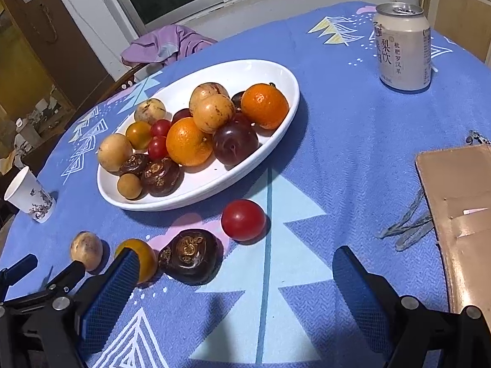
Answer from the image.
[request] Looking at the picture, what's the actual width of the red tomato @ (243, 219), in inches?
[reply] 1.3 inches.
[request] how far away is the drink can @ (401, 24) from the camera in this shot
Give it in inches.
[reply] 6.9 inches.
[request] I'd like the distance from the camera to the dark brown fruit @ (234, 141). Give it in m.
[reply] 0.212 meters.
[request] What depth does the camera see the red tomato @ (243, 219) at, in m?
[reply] 0.178 meters.
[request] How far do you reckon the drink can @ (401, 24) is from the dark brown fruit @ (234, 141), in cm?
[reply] 19.9 centimeters.
